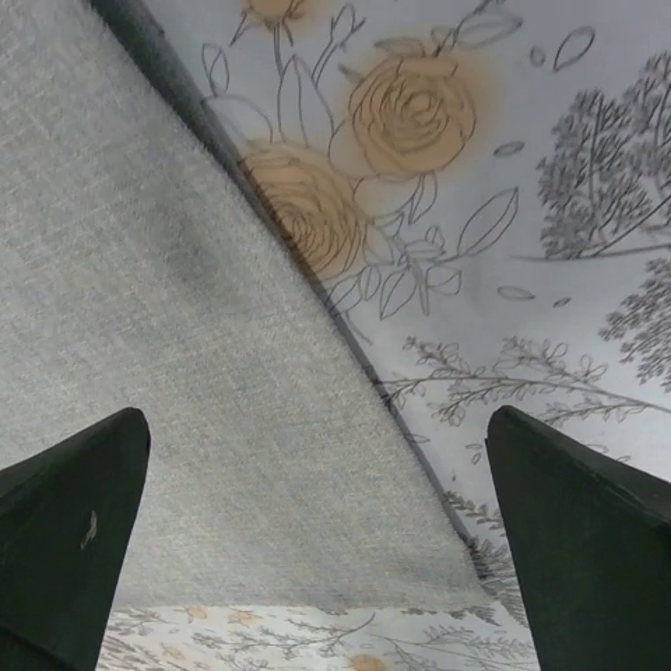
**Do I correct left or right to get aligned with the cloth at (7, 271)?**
Left, I think.

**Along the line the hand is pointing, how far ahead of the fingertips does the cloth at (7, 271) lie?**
58 mm along the approach axis.

